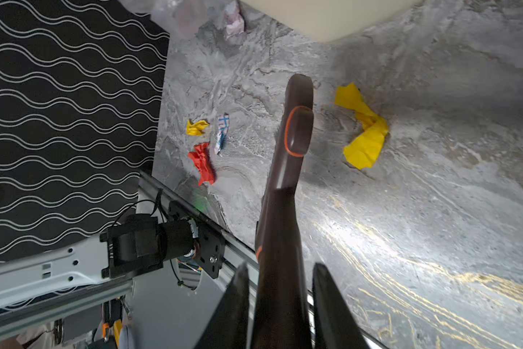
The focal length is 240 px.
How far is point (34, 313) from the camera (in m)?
0.535
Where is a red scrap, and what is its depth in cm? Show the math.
Pixel: (201, 155)
Endpoints: (197, 144), (204, 182)
Apparent size = √((204 − 197)² + (182 − 144)²) = 39 px
Physical size ≈ 7.5 cm
Distance from the camera = focal length × physical size / apparent size = 240 × 7.5 / 39 = 46.2 cm
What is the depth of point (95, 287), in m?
0.628
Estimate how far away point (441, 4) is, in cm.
23.6
